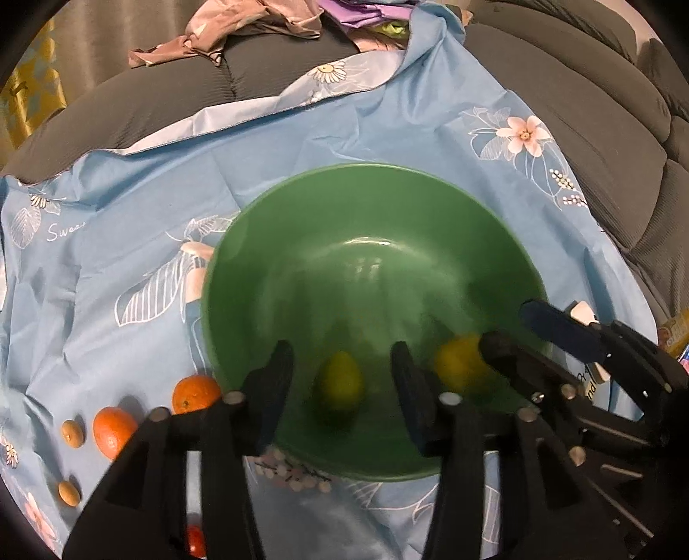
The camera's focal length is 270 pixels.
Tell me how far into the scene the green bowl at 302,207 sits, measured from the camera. 19.3cm
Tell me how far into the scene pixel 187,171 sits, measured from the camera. 32.0cm
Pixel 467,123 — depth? 42.0cm
